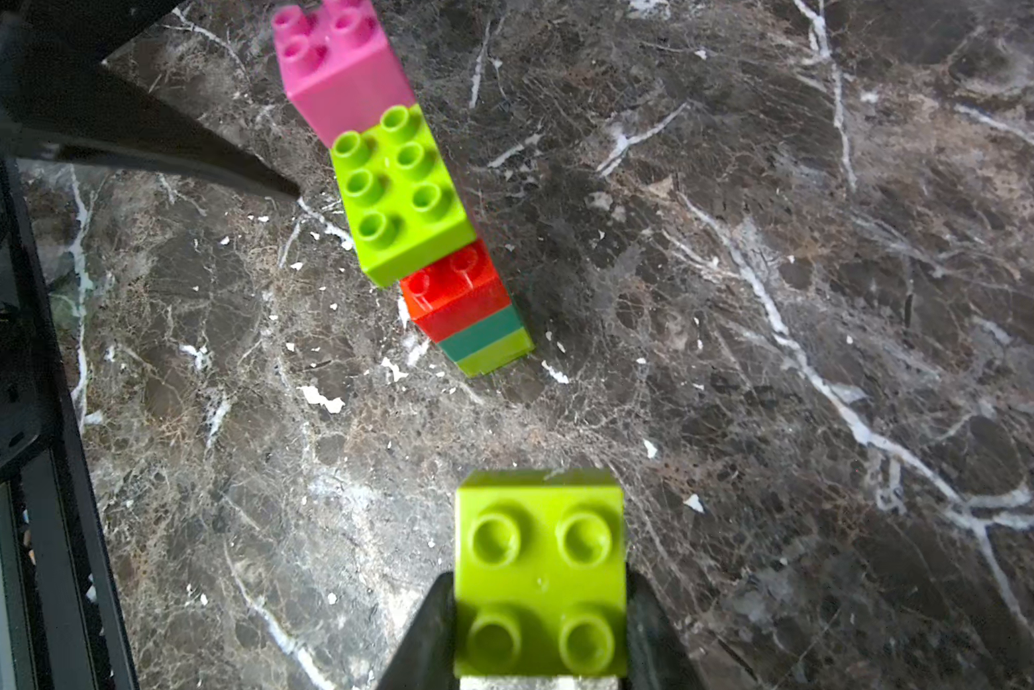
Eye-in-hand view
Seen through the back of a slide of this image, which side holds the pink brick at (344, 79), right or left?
right
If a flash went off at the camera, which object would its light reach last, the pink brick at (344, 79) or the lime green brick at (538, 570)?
the pink brick
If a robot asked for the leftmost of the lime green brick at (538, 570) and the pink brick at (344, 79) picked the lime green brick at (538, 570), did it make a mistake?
yes
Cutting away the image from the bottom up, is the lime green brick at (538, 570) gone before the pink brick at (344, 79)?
yes
